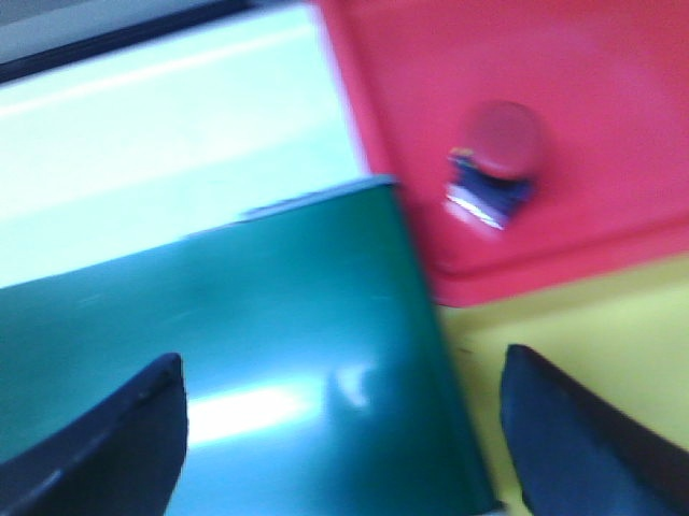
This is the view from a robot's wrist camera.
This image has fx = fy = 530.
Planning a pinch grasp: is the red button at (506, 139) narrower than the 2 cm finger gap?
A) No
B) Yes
A
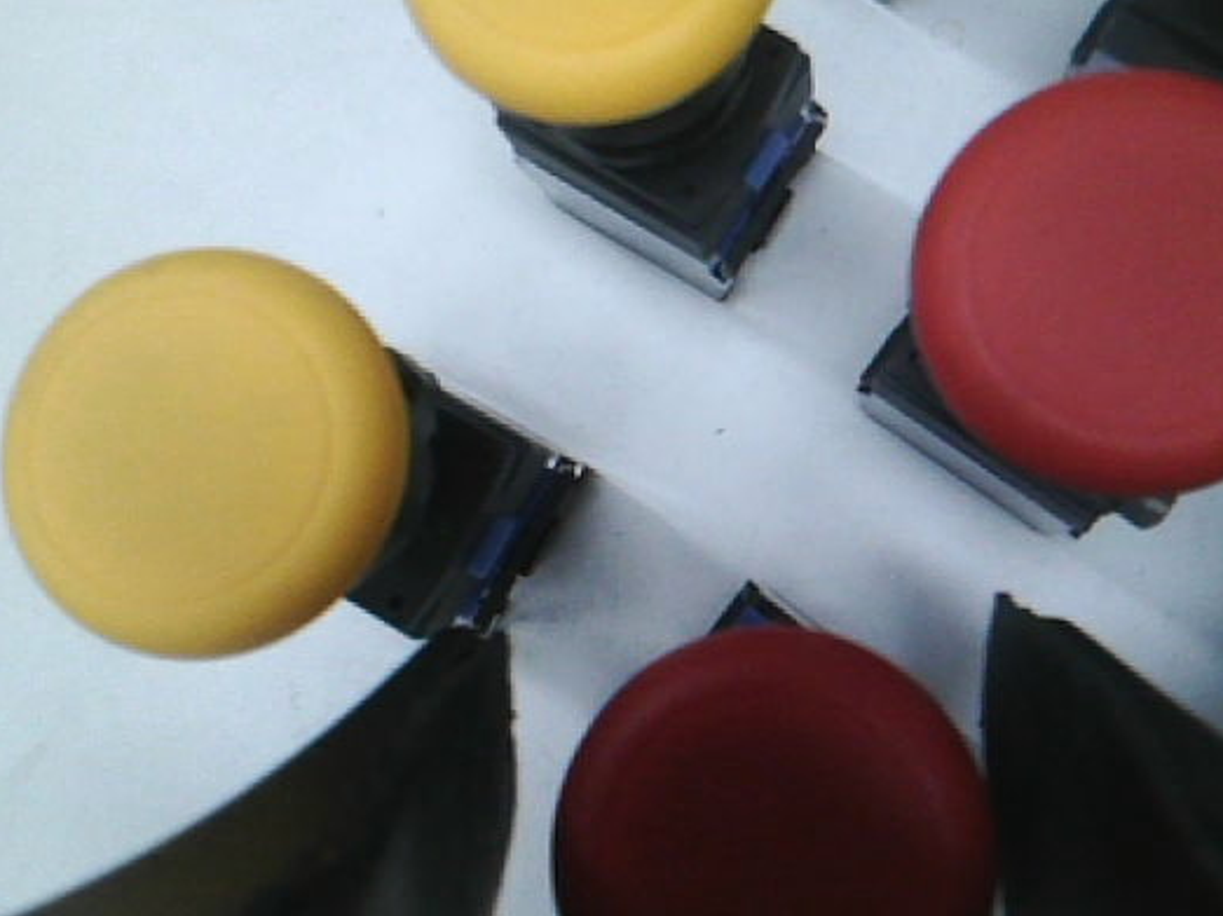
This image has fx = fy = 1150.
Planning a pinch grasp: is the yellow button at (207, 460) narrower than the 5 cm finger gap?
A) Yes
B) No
A
